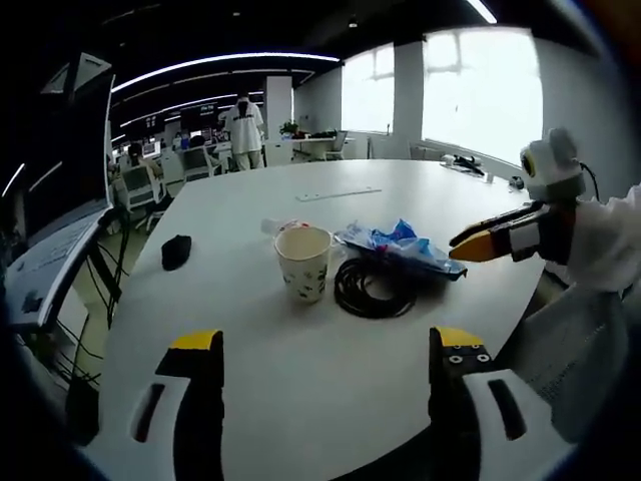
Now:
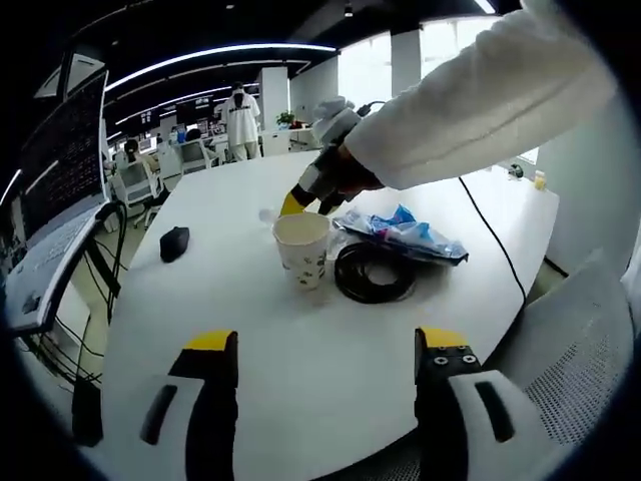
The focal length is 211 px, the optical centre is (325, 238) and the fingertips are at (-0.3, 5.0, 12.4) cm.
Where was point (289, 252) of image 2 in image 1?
[290, 265]
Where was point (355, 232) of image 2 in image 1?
[355, 247]
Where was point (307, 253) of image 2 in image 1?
[308, 267]
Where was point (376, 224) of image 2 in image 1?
[376, 239]
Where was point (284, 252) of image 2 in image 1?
[285, 265]
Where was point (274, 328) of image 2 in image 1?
[273, 339]
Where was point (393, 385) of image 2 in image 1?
[391, 396]
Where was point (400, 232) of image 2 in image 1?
[400, 248]
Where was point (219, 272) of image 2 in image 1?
[220, 282]
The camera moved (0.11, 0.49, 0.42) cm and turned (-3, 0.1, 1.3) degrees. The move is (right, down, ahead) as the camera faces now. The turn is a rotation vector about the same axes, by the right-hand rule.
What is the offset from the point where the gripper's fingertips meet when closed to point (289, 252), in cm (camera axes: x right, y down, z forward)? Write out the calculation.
In image 1: (290, 265)
Lens distortion: small
With the camera's turn undone = (290, 265) rotated by (3, -0.1, -1.3) degrees = (290, 255)
Disparity in y = 255 - 252 = 3 px, too small to triangulate
Depth by eye: about 22.5 cm
Right of the camera = (x - centre x) * depth / focal length = (289 - 325) * 22.5 / 211 = -3.8 cm
Down from the camera = (y - centre y) * depth / focal length = (252 - 238) * 22.5 / 211 = 1.5 cm
Offset = (right, down, depth) - fingertips = (-3.8, 1.5, 22.5) - (-0.3, 5.0, 12.4) = (-3.5, -3.5, 10.1) cm
Between the fingers? no
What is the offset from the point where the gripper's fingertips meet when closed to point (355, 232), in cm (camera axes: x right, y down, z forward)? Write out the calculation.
In image 1: (355, 247)
Lens distortion: small
With the camera's turn undone = (355, 247) rotated by (3, -0.1, -1.3) degrees = (355, 235)
Disparity in y = 235 - 232 = 3 px, too small to triangulate
Depth by eye: about 31.6 cm
Right of the camera = (x - centre x) * depth / focal length = (355 - 325) * 31.6 / 211 = 4.5 cm
Down from the camera = (y - centre y) * depth / focal length = (232 - 238) * 31.6 / 211 = -0.9 cm
Offset = (right, down, depth) - fingertips = (4.5, -0.9, 31.6) - (-0.3, 5.0, 12.4) = (4.8, -5.9, 19.2) cm
Between the fingers? no
